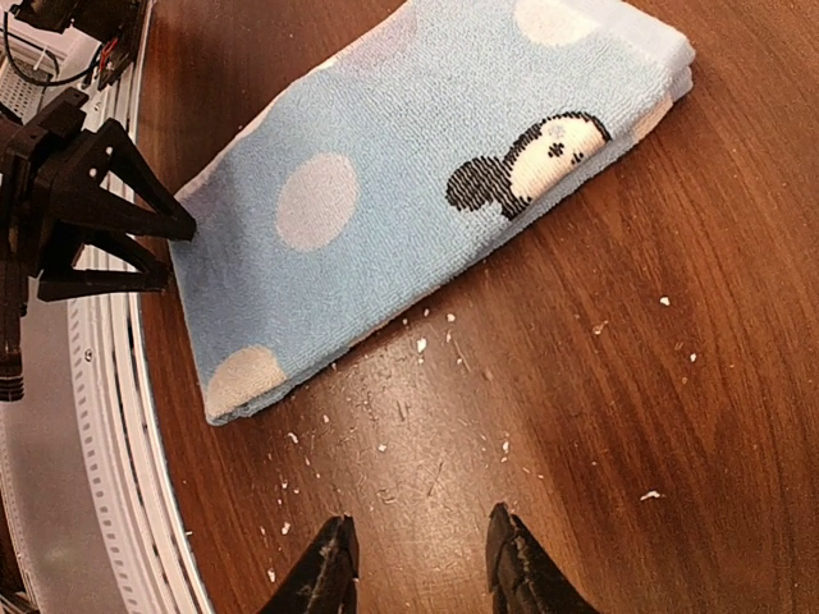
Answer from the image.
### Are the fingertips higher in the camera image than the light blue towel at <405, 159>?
no

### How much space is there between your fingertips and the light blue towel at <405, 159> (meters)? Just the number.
0.131

